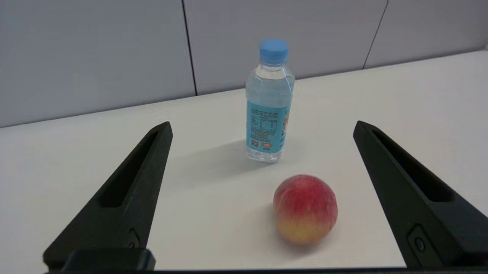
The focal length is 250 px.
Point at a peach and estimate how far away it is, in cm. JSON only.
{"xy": [304, 200], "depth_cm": 25.4}
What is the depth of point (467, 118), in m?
0.47
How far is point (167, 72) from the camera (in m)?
0.46
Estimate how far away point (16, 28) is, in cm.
34.7
